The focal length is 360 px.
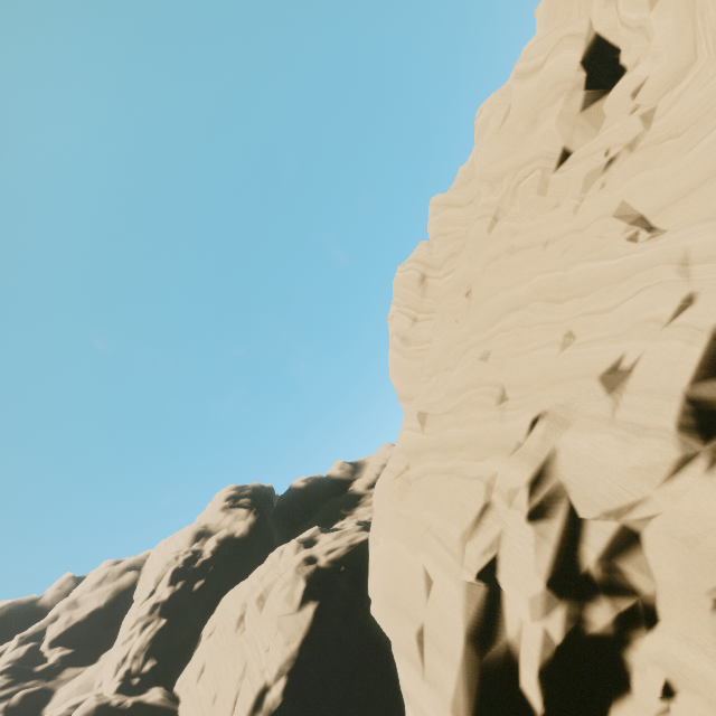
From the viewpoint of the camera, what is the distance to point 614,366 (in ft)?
28.6

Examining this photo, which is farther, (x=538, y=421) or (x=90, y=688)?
(x=90, y=688)

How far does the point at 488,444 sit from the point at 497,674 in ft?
17.5

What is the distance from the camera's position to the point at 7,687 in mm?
55594

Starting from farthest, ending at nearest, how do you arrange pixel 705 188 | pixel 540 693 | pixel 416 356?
pixel 416 356, pixel 705 188, pixel 540 693

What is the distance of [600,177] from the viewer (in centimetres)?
1350

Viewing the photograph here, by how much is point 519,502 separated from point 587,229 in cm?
1013

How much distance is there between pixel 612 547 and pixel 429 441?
574cm

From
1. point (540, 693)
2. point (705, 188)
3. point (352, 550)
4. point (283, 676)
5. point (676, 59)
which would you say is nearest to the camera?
point (540, 693)

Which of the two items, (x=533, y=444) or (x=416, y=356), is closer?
(x=533, y=444)

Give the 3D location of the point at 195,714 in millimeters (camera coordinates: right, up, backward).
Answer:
(-19509, -42705, -42906)

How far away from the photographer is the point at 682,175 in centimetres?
1081

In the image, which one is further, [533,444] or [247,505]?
[247,505]

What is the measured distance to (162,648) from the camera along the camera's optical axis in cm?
5322

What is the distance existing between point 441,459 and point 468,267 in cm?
1166

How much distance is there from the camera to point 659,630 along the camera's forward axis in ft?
24.5

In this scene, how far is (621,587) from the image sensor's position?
7672 mm

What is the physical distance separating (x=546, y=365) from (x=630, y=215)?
6.42 meters

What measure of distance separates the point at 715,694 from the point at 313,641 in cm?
4543

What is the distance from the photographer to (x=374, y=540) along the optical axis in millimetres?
13852

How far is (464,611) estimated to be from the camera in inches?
356

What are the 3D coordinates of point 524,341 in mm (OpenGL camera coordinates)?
(5583, 545, -12031)

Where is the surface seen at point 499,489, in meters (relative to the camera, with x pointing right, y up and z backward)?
(3.42, -3.18, -8.66)
